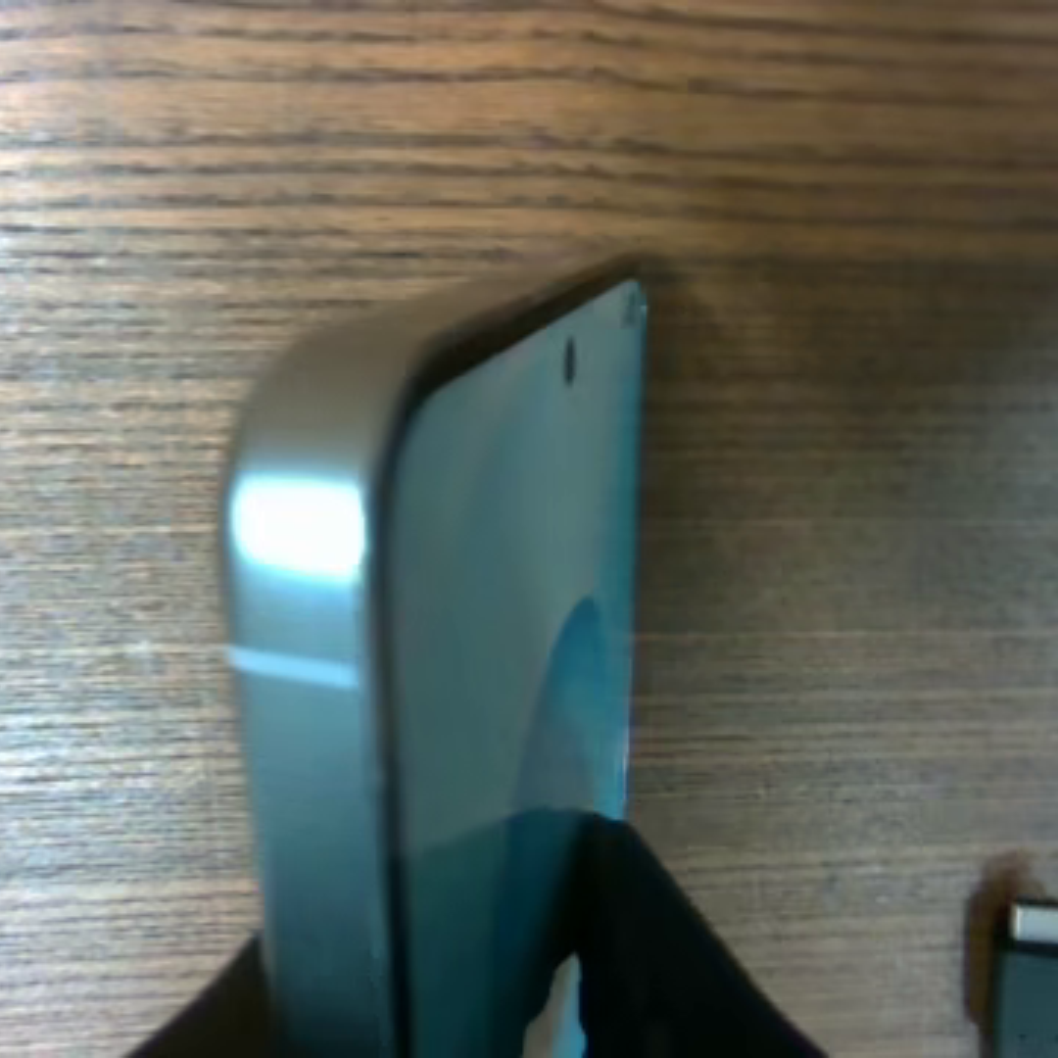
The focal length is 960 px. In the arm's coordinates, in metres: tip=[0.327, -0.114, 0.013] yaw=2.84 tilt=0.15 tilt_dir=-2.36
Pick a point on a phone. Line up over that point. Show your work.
Phone: at (430, 483)
Where the gripper would land: (479, 733)
Offset right in the picture ≈ -0.005 m
Offset up in the picture ≈ 0.050 m
Picture right, in the arm's axes = (cos(yaw), sin(yaw)) = (cos(2.84), sin(2.84)) = (-0.955, 0.297)
Picture up, in the arm's axes = (-sin(yaw), cos(yaw)) = (-0.297, -0.955)
Move = offset right × picture right + offset up × picture up = -0.005 × (-0.955, 0.297) + 0.050 × (-0.297, -0.955) = (-0.010, -0.049) m
New position = tip + move = (0.327, -0.114) + (-0.010, -0.049) = (0.317, -0.163) m
Distance to move = √((-0.010)² + (-0.049)²) = 0.050 m
Lined up to begin with (within 0.02 m)? 0.050 ≥ 0.02, so no
